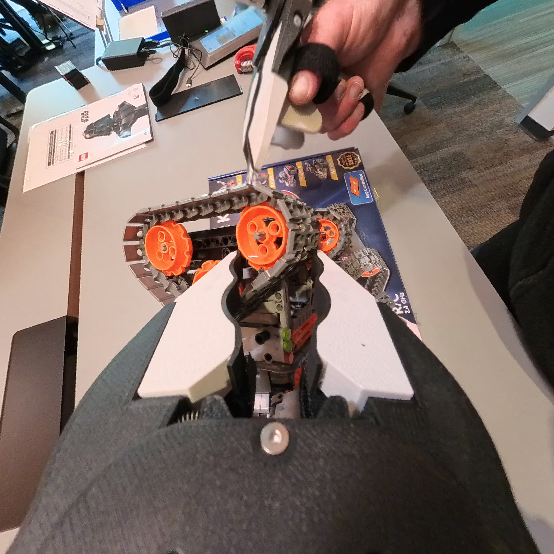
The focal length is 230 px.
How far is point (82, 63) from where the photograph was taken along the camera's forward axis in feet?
8.44

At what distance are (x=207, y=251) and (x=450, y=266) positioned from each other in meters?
0.32

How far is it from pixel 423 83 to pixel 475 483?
2459 millimetres

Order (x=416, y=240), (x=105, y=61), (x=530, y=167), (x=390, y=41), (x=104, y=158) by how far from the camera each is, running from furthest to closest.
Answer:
(x=530, y=167), (x=105, y=61), (x=104, y=158), (x=416, y=240), (x=390, y=41)

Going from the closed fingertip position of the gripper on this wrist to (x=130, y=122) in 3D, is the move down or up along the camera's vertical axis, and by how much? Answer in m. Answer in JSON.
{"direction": "up", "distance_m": 0.324}

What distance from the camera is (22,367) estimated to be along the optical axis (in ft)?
1.16

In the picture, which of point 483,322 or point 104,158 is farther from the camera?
point 104,158

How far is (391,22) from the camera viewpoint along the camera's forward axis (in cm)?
19.4

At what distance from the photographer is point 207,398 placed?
0.06 metres

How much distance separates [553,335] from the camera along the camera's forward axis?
9.27 inches

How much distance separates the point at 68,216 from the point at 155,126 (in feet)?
0.84

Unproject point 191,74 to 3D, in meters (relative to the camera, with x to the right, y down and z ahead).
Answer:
(-0.200, -0.472, 0.541)

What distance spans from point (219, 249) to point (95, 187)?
0.48 meters

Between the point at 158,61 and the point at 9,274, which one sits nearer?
the point at 9,274

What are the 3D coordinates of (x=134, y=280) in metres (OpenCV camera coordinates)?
(-0.230, 0.005, 0.377)

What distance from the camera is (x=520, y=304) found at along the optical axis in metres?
0.26

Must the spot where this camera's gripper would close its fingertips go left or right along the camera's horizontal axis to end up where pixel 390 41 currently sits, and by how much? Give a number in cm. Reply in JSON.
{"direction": "right", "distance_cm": 9.9}

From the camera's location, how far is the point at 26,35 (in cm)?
264.9

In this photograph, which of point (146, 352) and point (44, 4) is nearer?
point (146, 352)

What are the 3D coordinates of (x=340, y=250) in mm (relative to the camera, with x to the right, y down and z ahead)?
(63, -26, 234)

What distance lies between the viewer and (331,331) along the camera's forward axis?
0.260ft

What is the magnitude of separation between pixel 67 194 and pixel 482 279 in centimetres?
72.8

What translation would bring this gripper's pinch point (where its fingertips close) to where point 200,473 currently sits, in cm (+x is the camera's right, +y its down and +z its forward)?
(-1.5, 5.3, -10.7)

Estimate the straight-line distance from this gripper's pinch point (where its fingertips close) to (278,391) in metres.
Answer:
0.09

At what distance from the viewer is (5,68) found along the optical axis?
8.762 ft

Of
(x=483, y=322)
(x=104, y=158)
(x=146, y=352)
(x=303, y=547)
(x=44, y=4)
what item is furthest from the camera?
(x=44, y=4)

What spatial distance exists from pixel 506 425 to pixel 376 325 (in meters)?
0.30
